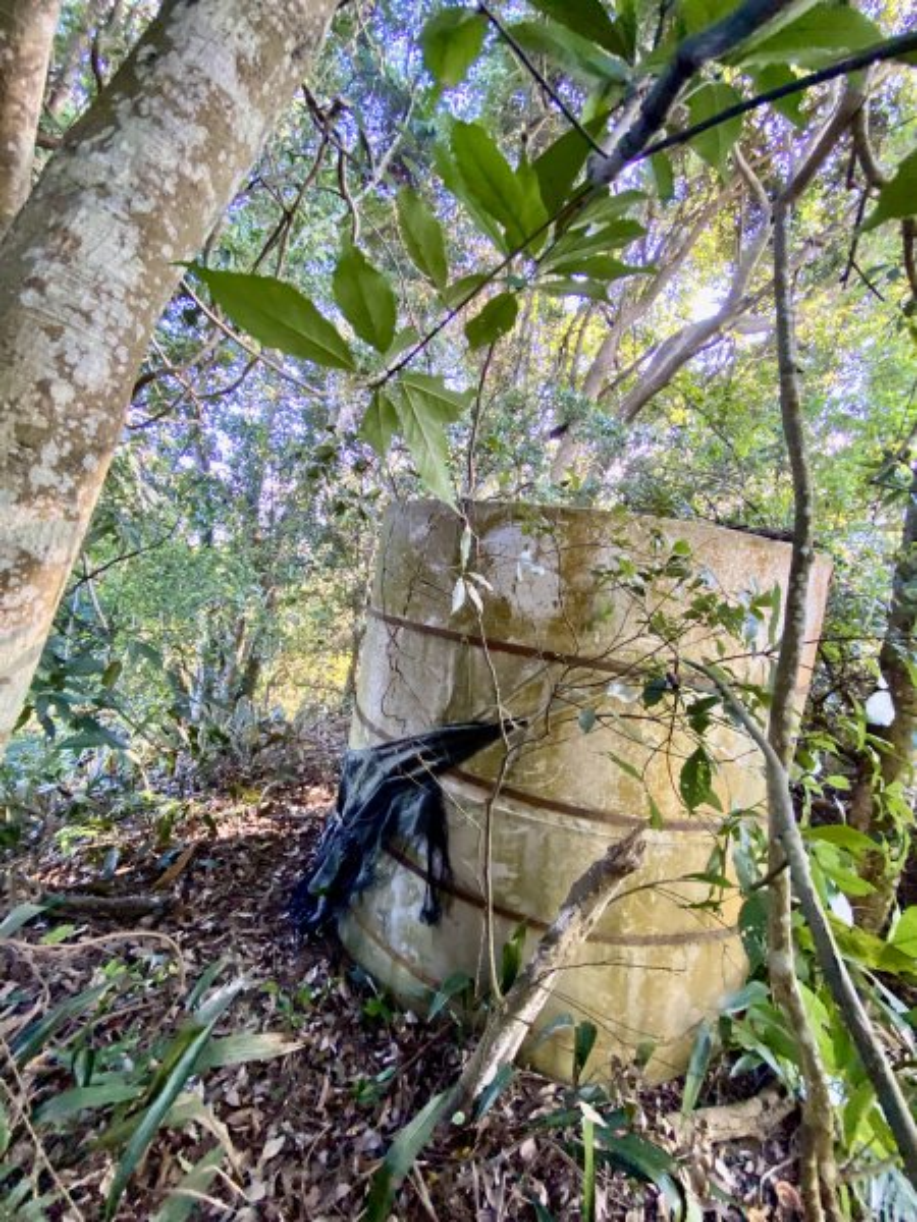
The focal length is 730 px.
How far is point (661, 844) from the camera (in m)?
1.906
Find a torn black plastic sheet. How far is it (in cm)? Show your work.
Pixel: (388, 817)
Edge pixels: (300, 931), (467, 721)
Size in the image = √((467 − 300)² + (931 − 721)²) = 268 px
True size ≈ 78.1 cm
Distance from the camera = focal length × true size ÷ size in the image = 730 × 78.1 ÷ 268 = 212.7 cm
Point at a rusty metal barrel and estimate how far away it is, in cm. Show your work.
Pixel: (573, 754)
Edge pixels: (565, 510), (569, 1076)
Size in the image = √((569 − 565)² + (1076 − 510)²) = 566 px
True size ≈ 149.0 cm
Distance from the camera = focal length × true size ÷ size in the image = 730 × 149.0 ÷ 566 = 192.2 cm
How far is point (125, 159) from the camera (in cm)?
86.9
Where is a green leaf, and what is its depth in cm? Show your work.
Pixel: (153, 1119)
Edge pixels: (104, 1216), (208, 1025)
Size in the image = √((208 − 104)² + (1216 − 1025)²) = 217 px
True size ≈ 41.1 cm
Distance from the camera = focal length × true size ÷ size in the image = 730 × 41.1 ÷ 217 = 138.3 cm
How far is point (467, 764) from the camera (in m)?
1.975
